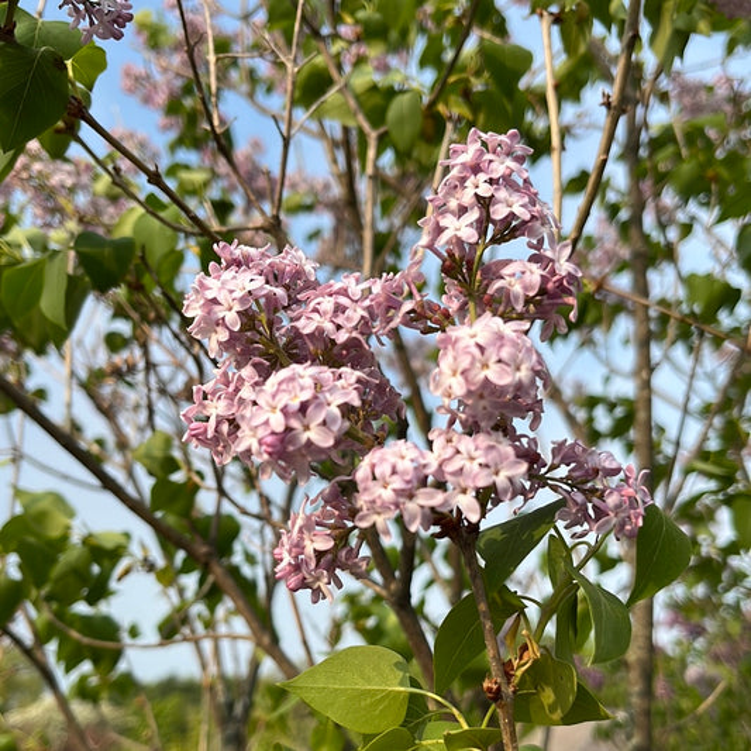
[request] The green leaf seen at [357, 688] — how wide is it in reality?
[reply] It measures about 1.4 inches.
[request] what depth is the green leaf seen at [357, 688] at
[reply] That's 22.0 inches.
